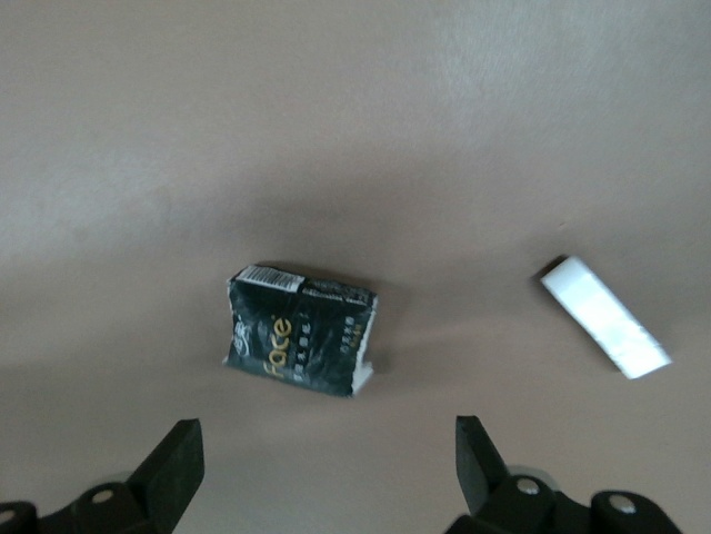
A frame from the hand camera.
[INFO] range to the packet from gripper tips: 5.7 centimeters.
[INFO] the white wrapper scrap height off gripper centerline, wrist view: 3.4 centimeters up.
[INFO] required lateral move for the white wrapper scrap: Right.
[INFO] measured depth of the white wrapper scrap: 19.7 centimeters.
